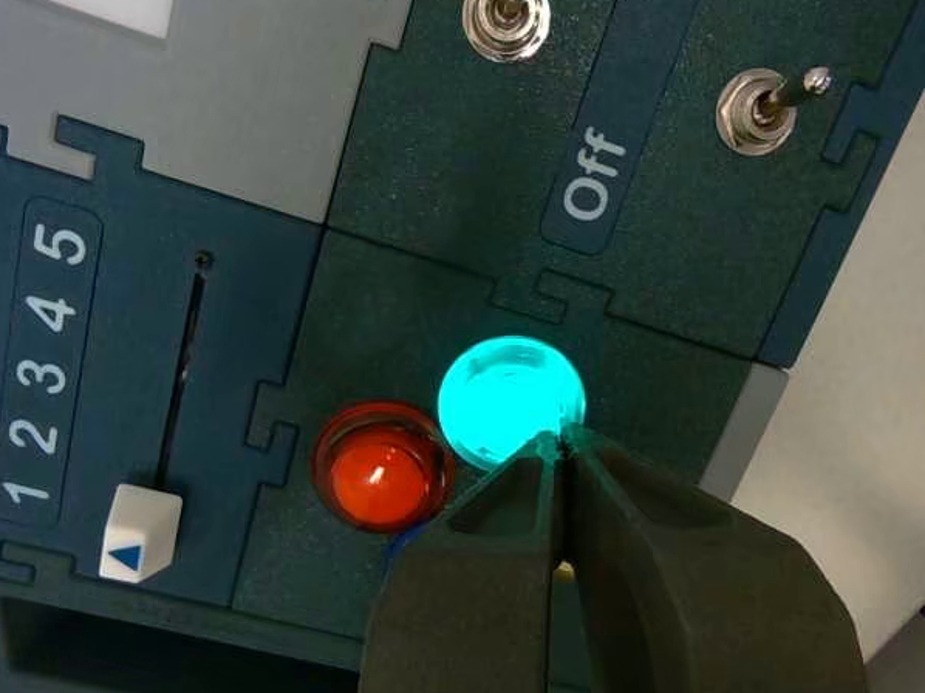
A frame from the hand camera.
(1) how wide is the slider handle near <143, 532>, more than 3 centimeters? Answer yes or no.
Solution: no
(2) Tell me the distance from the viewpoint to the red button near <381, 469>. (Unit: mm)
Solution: about 146 millimeters
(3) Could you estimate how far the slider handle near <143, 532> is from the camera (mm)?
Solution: about 141 millimeters
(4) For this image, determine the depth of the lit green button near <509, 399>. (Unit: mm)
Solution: about 144 millimeters
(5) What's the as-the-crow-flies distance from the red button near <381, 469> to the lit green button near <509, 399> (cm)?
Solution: about 3.2 centimeters
